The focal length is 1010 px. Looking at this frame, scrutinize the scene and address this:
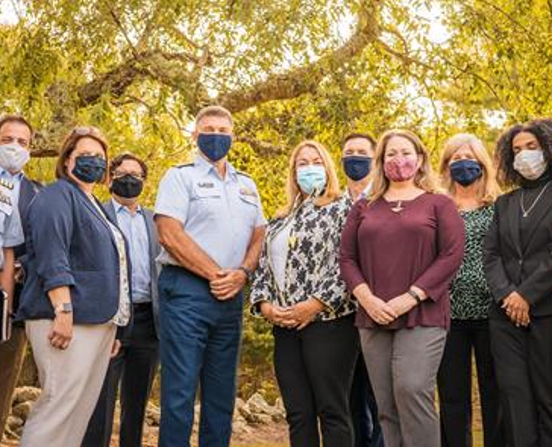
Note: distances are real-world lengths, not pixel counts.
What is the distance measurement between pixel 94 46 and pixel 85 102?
1.55 meters

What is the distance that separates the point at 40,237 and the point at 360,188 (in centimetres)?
210

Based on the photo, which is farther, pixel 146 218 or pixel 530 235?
pixel 146 218

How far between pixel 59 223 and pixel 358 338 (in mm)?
1899

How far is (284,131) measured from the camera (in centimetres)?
1301

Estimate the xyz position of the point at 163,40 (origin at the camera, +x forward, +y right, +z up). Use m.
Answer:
(12.58, -1.41, 2.30)

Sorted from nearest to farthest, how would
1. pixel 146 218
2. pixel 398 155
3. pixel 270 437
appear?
pixel 398 155 < pixel 146 218 < pixel 270 437

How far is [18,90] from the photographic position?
12611 mm

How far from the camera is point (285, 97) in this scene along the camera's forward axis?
1250 cm

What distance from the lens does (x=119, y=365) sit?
747 centimetres

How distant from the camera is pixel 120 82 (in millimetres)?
13273

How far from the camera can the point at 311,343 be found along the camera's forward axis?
5930 mm

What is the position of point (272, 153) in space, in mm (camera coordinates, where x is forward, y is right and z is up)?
(14094, -51, 980)

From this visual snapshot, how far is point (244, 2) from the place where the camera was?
10076 mm

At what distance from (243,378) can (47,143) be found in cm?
1764

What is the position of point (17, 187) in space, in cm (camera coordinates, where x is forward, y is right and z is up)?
(662, -168, 24)

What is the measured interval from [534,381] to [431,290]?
3.39 feet

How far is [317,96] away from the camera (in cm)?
1168

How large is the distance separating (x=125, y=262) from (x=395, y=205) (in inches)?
70.9

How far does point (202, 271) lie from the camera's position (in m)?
6.02

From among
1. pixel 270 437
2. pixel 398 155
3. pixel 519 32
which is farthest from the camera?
pixel 270 437

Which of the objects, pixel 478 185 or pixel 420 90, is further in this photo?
pixel 420 90

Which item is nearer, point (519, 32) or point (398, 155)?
point (398, 155)
